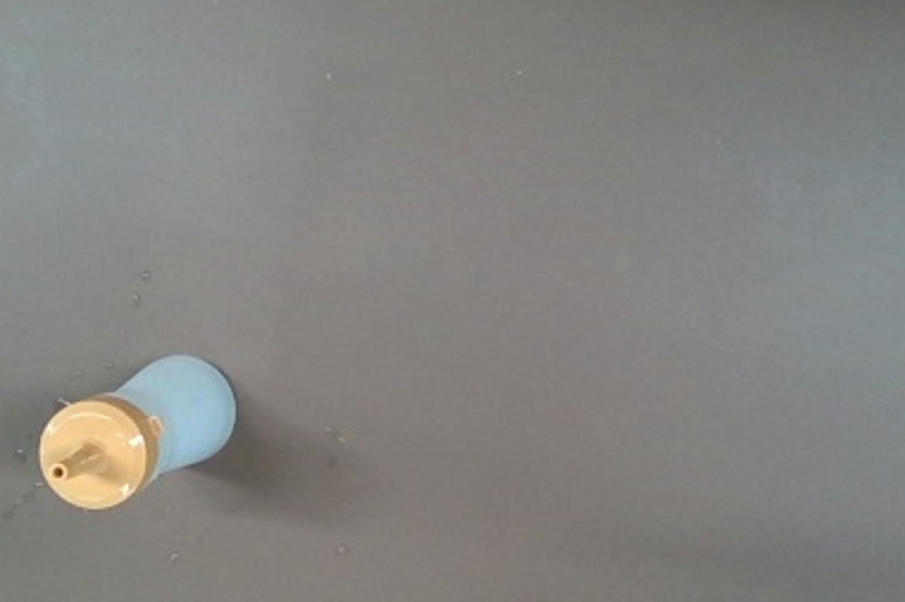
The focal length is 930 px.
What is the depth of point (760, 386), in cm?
58.5
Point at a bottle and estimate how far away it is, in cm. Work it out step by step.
Location: (167, 419)
Edges: (117, 391), (158, 474)
Span in the image = sqrt((158 - 117)**2 + (474 - 391)**2) = 93 px
Real span ~ 4.6 cm
Distance from the camera = focal length * real span / span in the image = 930 * 4.6 / 93 = 46.0 cm
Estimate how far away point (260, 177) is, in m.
0.587
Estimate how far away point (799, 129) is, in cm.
57.1
